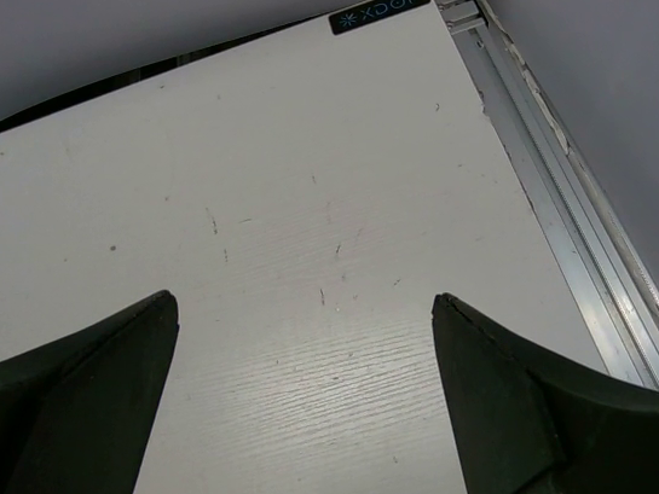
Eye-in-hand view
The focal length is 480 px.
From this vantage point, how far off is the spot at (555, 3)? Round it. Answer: Approximately 16 inches.
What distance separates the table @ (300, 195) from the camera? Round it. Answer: I'd say 18 inches.
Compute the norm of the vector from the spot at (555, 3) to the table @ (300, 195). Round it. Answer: They're about 11 inches apart.
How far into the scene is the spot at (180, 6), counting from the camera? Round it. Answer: The camera is 21 inches from the spot at (180, 6).
